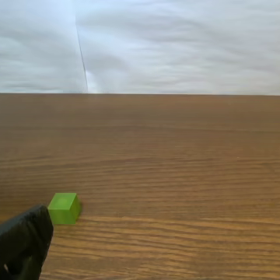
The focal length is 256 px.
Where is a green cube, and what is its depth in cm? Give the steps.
Location: (64, 209)
Endpoints: (64, 193), (64, 224)
Size in the image = 224 - 193 = 31 px
True size ≈ 3.6 cm
Distance = focal length * true size / size in the image = 256 * 3.6 / 31 = 29.7 cm
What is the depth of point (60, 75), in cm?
61.9
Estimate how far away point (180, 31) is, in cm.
55.5
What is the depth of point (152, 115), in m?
0.539
